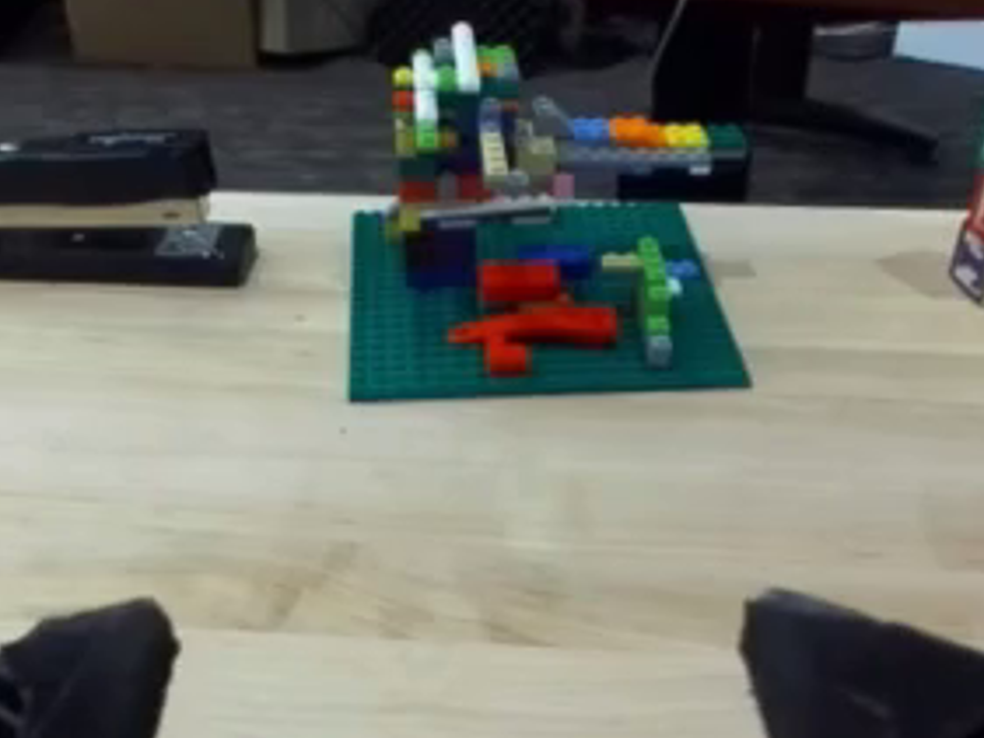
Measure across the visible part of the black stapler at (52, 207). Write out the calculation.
Physical size ≈ 6.1 cm
Edge pixels: (52, 138), (52, 278)
Size in pixels = 278 − 138 = 140 px
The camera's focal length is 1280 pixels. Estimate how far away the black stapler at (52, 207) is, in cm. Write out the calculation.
Distance from the camera = focal length × physical size / size in pixels = 1280 × 6.1 / 140 = 55.8 cm
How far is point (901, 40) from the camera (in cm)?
304.2
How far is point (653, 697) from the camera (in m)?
0.385
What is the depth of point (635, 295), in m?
0.545
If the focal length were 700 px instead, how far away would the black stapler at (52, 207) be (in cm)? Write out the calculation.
Distance from the camera = focal length × physical size / size in pixels = 700 × 6.1 / 140 = 30.5 cm
